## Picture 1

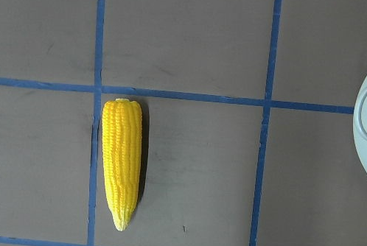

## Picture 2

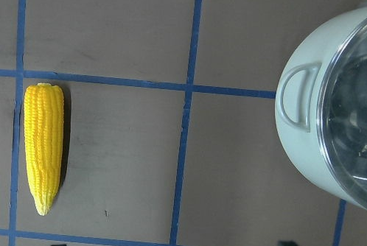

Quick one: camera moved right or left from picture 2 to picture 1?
left

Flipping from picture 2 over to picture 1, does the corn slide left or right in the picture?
right

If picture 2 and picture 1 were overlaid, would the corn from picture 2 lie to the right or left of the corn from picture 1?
left

